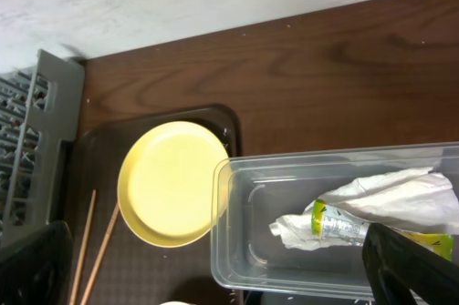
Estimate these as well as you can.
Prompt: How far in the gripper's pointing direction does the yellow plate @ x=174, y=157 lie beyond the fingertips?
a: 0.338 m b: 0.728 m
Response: a

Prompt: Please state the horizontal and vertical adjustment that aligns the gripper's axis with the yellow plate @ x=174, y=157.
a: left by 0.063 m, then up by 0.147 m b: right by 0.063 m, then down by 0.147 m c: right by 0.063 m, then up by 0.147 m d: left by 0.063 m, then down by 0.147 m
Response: d

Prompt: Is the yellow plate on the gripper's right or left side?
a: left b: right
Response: a

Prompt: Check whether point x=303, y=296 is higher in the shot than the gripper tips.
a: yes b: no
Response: b

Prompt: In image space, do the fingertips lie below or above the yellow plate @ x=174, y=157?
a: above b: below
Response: b

